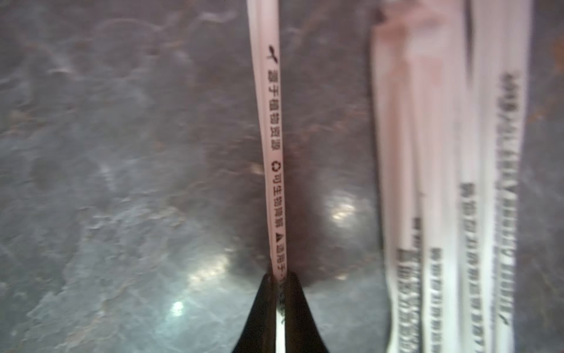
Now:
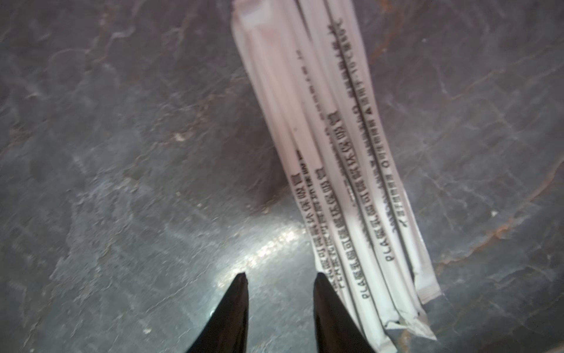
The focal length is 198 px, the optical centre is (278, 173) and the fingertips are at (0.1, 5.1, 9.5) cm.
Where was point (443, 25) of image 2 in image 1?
out of view
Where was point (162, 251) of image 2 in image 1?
[195, 304]
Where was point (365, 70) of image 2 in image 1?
[522, 139]
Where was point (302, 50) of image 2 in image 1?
[459, 99]
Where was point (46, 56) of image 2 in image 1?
[94, 22]
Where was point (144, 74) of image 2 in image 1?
[232, 78]
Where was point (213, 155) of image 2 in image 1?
[297, 200]
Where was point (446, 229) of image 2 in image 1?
[539, 328]
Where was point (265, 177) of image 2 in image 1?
[354, 238]
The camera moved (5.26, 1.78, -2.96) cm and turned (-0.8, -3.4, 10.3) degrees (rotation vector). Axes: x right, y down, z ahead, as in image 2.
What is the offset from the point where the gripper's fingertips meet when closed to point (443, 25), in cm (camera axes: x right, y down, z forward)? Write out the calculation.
Same point in image 1: out of view, so can't triangulate
Depth ≈ 9.9 cm
Right of the camera ≈ 8.3 cm
Down from the camera ≈ -6.9 cm
From the fingertips = (right, down, depth) − fingertips = (8.3, -6.9, 9.9) − (0.1, 5.1, 9.5) = (8.2, -12.0, 0.4) cm
Would closing now pinch that exact spot? no
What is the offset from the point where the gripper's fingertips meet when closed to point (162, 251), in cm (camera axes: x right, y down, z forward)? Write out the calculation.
Same point in image 1: (195, 304)
Lens distortion: small
With the camera's turn undone = (195, 304) rotated by (0.8, 3.4, -10.3) degrees = (233, 309)
Shift in x = 233 − 162 = 71 px
Pixels from centre = 233 − 278 = -45 px
Depth = (focal length × move right − pixels from centre × move ahead) / shift = (198 × 5.26 − (-45) × (-2.96)) / 71 = (1041.48 − 133.2) / 71 = 908.28 / 71 = 12.8 cm
Right of the camera ≈ -7.5 cm
Down from the camera ≈ 4.7 cm
From the fingertips = (right, down, depth) − fingertips = (-7.5, 4.7, 12.8) − (0.1, 5.1, 9.5) = (-7.6, -0.4, 3.3) cm
Would closing now pinch that exact spot? no
